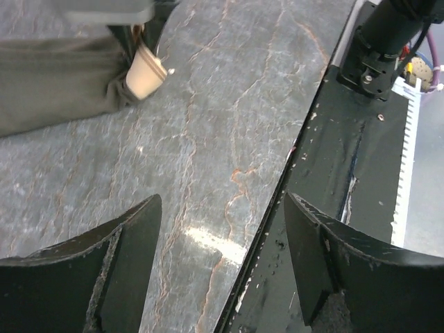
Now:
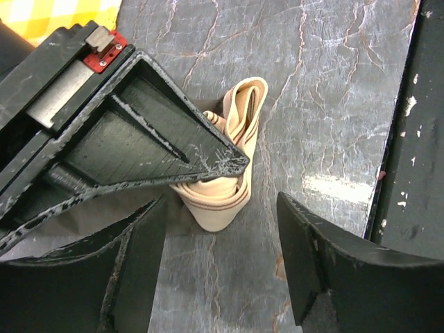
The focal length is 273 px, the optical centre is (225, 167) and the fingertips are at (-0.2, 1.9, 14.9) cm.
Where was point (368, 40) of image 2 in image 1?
[298, 80]
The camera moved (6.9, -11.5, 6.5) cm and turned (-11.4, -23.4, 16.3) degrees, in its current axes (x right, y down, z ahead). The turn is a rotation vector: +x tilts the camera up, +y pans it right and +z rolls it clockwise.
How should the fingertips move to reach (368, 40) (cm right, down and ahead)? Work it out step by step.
In image 1: (298, 80)
Lens distortion: small
Without the rotation = (298, 80) rotated by (11.4, 23.4, -16.3) degrees = (407, -56)
Shift in y = -56 - 40 = -96 px
Pixels from centre = -56 - 167 = -223 px
Depth = (focal length · move down - pixels from centre · move ahead) / shift = (273 · (-11.5) - (-223) · 6.5) / (-96) = (-3139.5 - (-1449.5)) / (-96) = -1690 / (-96) = 17.6 cm
Right of the camera = (x - centre x) · depth / focal length = (368 - 225) · 17.6 / 273 = 9.2 cm
Down from the camera = (y - centre y) · depth / focal length = (40 - 167) · 17.6 / 273 = -8.2 cm
From the fingertips = (right, down, depth) - fingertips = (9.2, -8.2, 17.6) - (-0.2, 1.9, 14.9) = (9.4, -10.1, 2.7) cm
Between the fingers? no
